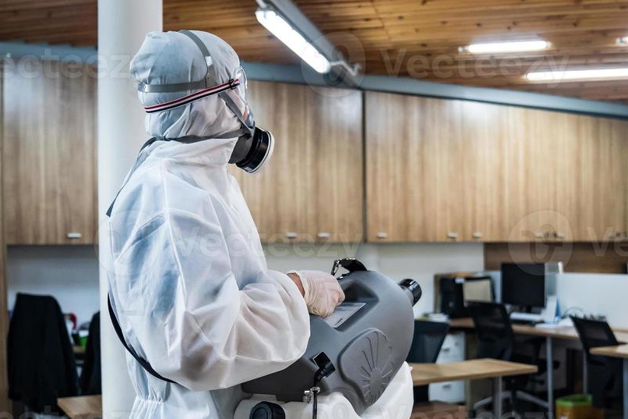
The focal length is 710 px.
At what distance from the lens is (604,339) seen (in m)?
4.58

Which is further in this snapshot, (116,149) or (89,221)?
(89,221)

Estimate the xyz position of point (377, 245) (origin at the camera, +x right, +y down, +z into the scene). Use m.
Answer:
(0.58, 0.32, 6.40)

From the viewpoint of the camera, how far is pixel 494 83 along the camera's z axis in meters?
6.35

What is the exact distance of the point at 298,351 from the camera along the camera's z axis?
1215 millimetres

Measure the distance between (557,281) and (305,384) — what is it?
17.0 ft

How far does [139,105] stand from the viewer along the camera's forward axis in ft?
8.60

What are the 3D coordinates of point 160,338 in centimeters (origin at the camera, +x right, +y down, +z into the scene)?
(-24, 21, 116)

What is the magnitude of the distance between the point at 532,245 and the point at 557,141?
103 centimetres

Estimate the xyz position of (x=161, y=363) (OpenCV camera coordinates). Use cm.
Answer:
(-24, 25, 115)

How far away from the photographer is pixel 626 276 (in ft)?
18.0

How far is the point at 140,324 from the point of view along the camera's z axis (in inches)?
47.3

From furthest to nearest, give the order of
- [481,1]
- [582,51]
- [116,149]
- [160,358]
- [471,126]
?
[471,126] → [582,51] → [481,1] → [116,149] → [160,358]

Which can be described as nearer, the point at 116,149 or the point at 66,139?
the point at 116,149

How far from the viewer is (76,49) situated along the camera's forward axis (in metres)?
5.48

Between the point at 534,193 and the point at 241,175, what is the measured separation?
9.05 ft

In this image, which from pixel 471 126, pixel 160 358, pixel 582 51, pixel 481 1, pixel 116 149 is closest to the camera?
pixel 160 358

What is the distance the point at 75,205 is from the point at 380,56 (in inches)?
99.9

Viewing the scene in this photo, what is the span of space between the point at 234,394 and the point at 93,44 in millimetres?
4613

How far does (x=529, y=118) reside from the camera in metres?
6.59

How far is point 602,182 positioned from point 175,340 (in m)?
6.46

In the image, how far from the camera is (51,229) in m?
5.03

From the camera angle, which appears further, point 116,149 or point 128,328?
point 116,149
